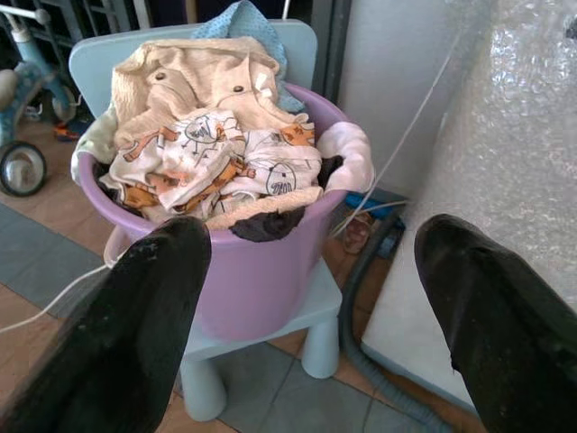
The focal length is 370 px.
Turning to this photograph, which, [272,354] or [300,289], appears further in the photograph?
[272,354]

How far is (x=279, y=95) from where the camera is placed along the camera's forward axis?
50.5 cm

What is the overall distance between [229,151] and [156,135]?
11.2 centimetres

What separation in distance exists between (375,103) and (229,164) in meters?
0.73

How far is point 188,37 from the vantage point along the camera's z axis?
542 millimetres

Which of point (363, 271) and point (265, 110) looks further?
point (363, 271)

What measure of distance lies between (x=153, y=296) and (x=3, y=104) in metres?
1.44

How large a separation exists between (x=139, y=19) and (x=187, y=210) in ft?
3.98

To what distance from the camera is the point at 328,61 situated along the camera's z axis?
0.96m

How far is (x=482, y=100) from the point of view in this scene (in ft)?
1.19

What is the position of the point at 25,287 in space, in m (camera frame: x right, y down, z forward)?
(-0.709, 0.189, 0.970)

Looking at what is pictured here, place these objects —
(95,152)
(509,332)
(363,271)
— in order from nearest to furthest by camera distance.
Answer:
1. (509,332)
2. (95,152)
3. (363,271)

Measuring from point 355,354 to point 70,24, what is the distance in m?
1.38

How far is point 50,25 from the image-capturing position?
4.227 ft

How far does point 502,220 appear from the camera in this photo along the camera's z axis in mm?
397

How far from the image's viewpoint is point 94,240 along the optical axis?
107.1 centimetres

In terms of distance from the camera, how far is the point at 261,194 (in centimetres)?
39.9

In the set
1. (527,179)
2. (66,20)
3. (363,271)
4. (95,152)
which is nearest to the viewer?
(527,179)

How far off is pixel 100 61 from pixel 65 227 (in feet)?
2.48

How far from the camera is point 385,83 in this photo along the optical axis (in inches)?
38.45

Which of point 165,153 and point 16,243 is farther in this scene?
point 16,243

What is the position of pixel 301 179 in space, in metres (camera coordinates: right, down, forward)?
(0.011, -0.040, 0.399)

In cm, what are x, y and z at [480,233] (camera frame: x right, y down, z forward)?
(4.5, 0.4, 8.7)
